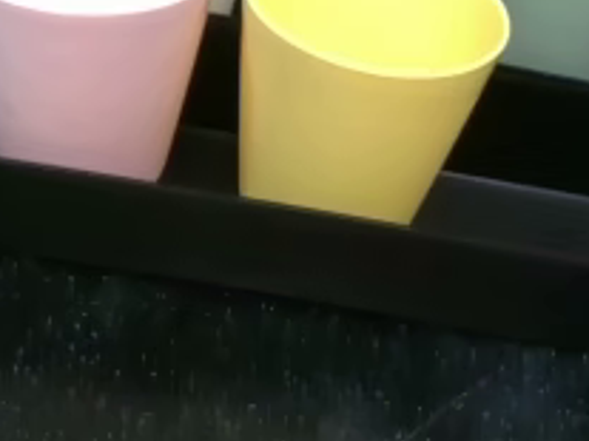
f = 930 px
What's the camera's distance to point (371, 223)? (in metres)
0.251
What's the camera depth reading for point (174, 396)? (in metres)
0.253
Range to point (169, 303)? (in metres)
0.276
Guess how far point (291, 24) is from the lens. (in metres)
0.275
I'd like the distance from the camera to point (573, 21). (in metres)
0.327
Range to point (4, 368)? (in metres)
0.250
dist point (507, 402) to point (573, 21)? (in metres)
0.140
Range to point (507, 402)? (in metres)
0.271
